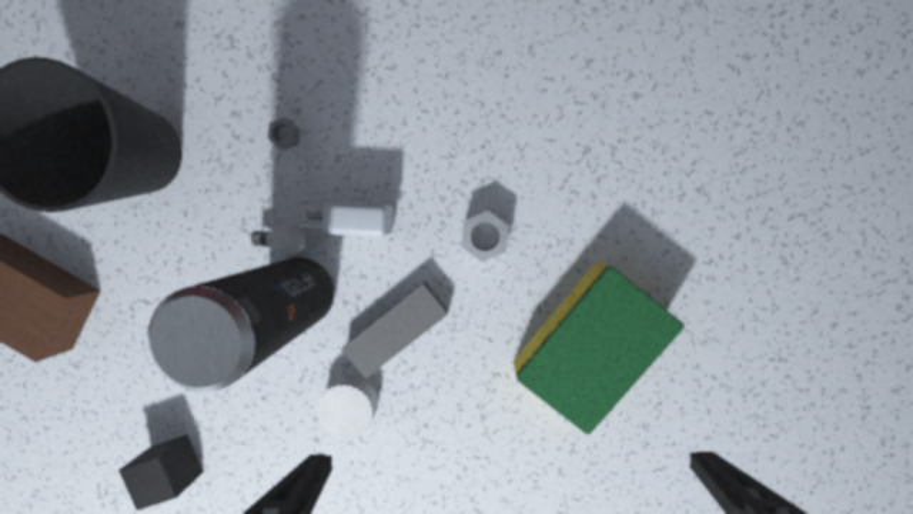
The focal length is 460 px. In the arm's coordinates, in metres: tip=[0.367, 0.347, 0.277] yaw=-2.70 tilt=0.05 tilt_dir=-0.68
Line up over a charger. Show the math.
Charger: at (354, 219)
Spot straight below the gripper: (491, 306)
Gap right in the image ≈ -0.092 m
Gap up in the image ≈ 0.069 m
Image right, in the arm's axes = (cos(yaw), sin(yaw)) = (cos(-2.70), sin(-2.70)) = (-0.904, -0.427)
Image up, in the arm's axes = (-sin(yaw), cos(yaw)) = (0.427, -0.904)
Move = gap right × image right + gap up × image up = -0.092 × (-0.904, -0.427) + 0.069 × (0.427, -0.904) = (0.113, -0.023) m
Target = tip + move = (0.367, 0.347) + (0.113, -0.023) = (0.480, 0.324) m
Length of the move = √(0.113² + (-0.023)²) = 0.115 m
Lined up to begin with (within 0.02 m)? 0.115 ≥ 0.02, so no
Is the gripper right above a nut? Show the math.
Nut: at (485, 252)
Spot straight below the gripper: (491, 306)
Gap right in the image ≈ -0.004 m
Gap up in the image ≈ 0.043 m
Image right, in the arm's axes = (cos(yaw), sin(yaw)) = (cos(-2.70), sin(-2.70)) = (-0.904, -0.427)
Image up, in the arm's axes = (-sin(yaw), cos(yaw)) = (0.427, -0.904)
Move = gap right × image right + gap up × image up = -0.004 × (-0.904, -0.427) + 0.043 × (0.427, -0.904) = (0.022, -0.037) m
Target = tip + move = (0.367, 0.347) + (0.022, -0.037) = (0.389, 0.310) m
Length of the move = √(0.022² + (-0.037)²) = 0.043 m
Lined up (within 0.02 m)? 0.043 ≥ 0.02, so no
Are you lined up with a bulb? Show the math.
Bulb: at (281, 239)
Spot straight below the gripper: (491, 306)
Gap right in the image ≈ -0.148 m
Gap up in the image ≈ 0.056 m
Image right, in the arm's axes = (cos(yaw), sin(yaw)) = (cos(-2.70), sin(-2.70)) = (-0.904, -0.427)
Image up, in the arm's axes = (-sin(yaw), cos(yaw)) = (0.427, -0.904)
Move = gap right × image right + gap up × image up = -0.148 × (-0.904, -0.427) + 0.056 × (0.427, -0.904) = (0.158, 0.013) m
Target = tip + move = (0.367, 0.347) + (0.158, 0.013) = (0.525, 0.360) m
Length of the move = √(0.158² + 0.013²) = 0.159 m
Lined up (within 0.02 m)? 0.159 ≥ 0.02, so no
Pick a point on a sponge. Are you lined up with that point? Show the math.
Sponge: at (595, 347)
Spot straight below the gripper: (491, 306)
Gap right in the image ≈ 0.069 m
Gap up in the image ≈ -0.022 m
Image right, in the arm's axes = (cos(yaw), sin(yaw)) = (cos(-2.70), sin(-2.70)) = (-0.904, -0.427)
Image up, in the arm's axes = (-sin(yaw), cos(yaw)) = (0.427, -0.904)
Move = gap right × image right + gap up × image up = 0.069 × (-0.904, -0.427) + (-0.022) × (0.427, -0.904) = (-0.072, -0.010) m
Target = tip + move = (0.367, 0.347) + (-0.072, -0.010) = (0.295, 0.337) m
Length of the move = √((-0.072)² + (-0.010)²) = 0.073 m
Lined up (within 0.02 m)? 0.073 ≥ 0.02, so no
